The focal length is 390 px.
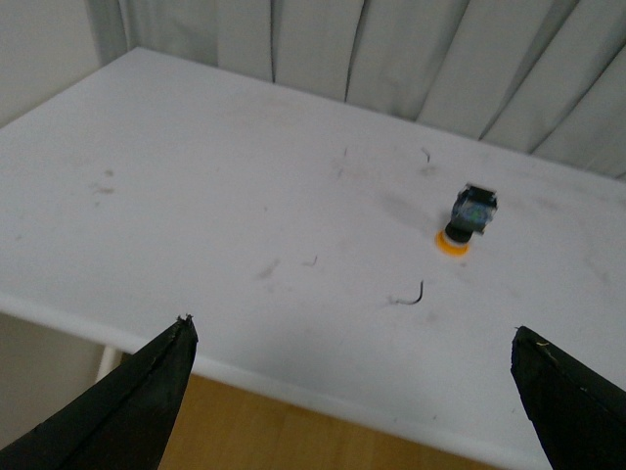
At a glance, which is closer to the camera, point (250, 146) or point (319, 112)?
point (250, 146)

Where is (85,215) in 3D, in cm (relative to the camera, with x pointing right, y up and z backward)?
(-23.2, 2.5, -39.3)

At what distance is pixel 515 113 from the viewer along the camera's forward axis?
0.575 metres

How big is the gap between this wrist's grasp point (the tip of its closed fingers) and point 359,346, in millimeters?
252

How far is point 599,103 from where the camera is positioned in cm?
52.5

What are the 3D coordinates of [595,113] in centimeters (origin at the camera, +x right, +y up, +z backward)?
(39.2, 17.7, -53.7)

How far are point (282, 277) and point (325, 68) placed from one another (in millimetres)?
374

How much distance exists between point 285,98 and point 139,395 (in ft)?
1.979

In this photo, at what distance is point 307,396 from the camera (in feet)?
0.998

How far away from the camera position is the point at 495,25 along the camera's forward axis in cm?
48.9

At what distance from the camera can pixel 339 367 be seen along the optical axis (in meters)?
0.325

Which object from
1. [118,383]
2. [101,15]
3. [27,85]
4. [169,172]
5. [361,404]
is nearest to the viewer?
[118,383]

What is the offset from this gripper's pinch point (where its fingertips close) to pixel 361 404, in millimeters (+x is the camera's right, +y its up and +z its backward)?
(29, -108, -204)

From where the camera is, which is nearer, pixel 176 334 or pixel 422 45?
pixel 176 334

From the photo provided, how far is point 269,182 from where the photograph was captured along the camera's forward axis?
476 mm

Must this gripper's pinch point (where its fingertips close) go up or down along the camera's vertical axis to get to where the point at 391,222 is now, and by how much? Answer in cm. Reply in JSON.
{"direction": "up", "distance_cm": 4.2}

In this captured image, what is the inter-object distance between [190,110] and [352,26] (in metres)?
0.256

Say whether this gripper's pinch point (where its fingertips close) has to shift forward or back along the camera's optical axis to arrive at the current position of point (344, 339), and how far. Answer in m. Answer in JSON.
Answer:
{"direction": "forward", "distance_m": 0.242}

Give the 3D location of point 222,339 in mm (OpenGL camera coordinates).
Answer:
(-76, -82, -325)

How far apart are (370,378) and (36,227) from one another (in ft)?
1.123

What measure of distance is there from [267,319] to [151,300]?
0.103 meters

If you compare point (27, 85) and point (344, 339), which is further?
point (27, 85)

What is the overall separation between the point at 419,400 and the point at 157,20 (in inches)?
25.82

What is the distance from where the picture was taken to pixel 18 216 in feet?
1.242

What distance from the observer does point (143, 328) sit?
1.049 feet

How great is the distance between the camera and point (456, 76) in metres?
0.552

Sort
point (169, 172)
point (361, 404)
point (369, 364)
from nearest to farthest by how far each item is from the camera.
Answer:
point (361, 404) < point (369, 364) < point (169, 172)
